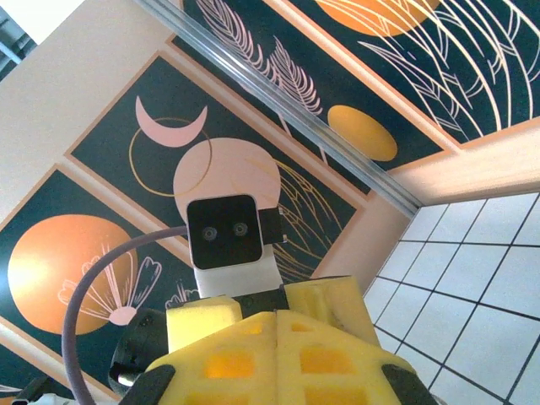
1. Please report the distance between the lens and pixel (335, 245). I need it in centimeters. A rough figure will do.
Roughly 82 cm.
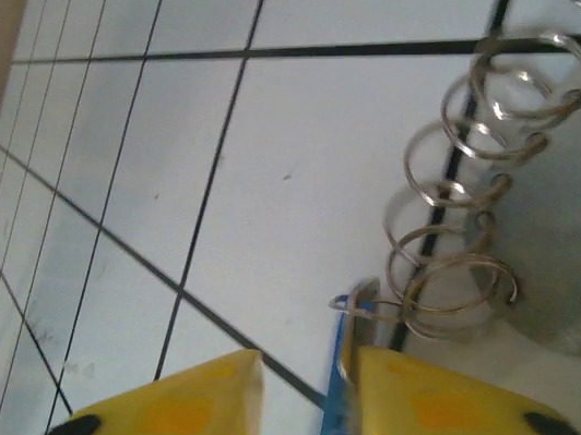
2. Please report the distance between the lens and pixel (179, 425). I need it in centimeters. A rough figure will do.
Roughly 7 cm.
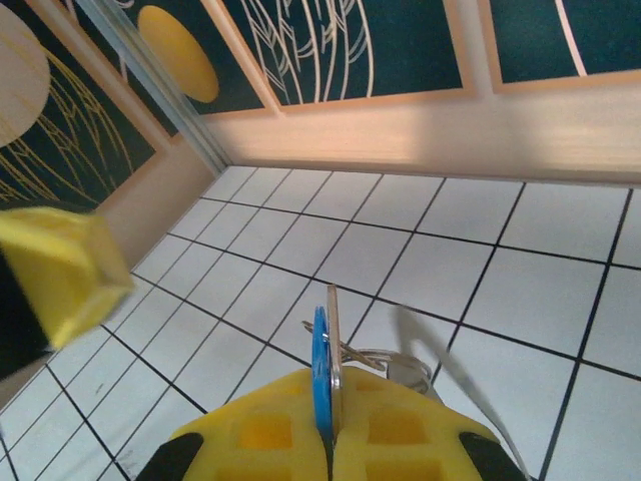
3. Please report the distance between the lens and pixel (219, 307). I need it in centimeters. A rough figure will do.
Roughly 56 cm.
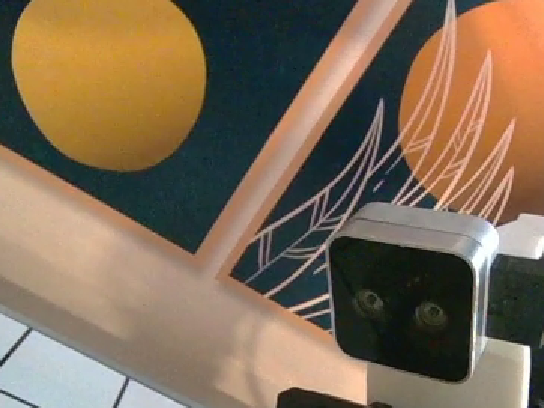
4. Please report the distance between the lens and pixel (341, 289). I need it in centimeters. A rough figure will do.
Roughly 16 cm.
